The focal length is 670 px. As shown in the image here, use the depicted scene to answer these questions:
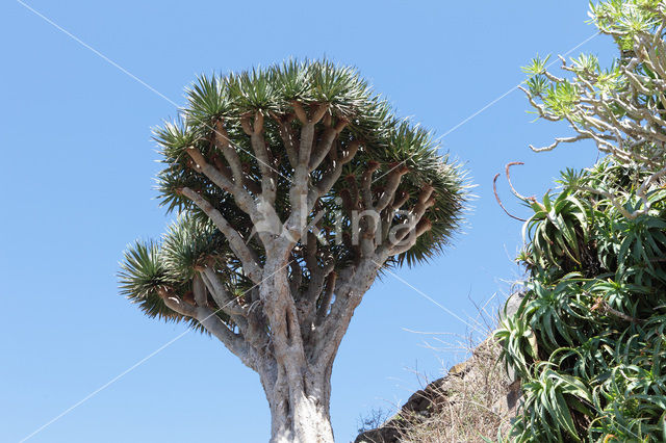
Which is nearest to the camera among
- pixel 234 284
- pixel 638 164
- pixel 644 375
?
pixel 644 375

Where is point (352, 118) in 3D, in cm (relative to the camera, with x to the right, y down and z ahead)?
(26, -138, 892)

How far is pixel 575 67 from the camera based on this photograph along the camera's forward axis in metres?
5.12

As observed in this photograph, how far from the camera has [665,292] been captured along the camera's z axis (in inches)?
192

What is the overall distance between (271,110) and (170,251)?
8.52 ft

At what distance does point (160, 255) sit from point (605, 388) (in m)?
6.83

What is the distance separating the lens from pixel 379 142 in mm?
9234

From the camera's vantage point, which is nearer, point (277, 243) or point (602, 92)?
point (602, 92)

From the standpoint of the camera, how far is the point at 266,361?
8680 millimetres

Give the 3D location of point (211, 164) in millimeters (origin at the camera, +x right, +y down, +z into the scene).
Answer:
(-1708, -799, 9414)

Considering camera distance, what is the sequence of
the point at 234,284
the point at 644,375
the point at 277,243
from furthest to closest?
the point at 234,284
the point at 277,243
the point at 644,375

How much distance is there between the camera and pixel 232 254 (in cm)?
995

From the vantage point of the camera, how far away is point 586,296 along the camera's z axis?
16.6ft

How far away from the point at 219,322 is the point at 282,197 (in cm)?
208

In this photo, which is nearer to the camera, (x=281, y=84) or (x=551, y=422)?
(x=551, y=422)

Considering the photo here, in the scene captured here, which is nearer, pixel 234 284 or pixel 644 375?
pixel 644 375

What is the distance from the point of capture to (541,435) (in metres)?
4.75

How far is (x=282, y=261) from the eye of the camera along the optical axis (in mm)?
8398

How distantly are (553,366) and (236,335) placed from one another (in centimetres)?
526

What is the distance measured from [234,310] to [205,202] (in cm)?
152

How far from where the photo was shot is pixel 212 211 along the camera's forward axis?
9.00 metres

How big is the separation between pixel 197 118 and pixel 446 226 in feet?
13.4

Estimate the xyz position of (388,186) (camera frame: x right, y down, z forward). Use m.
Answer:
(0.78, -0.49, 9.34)
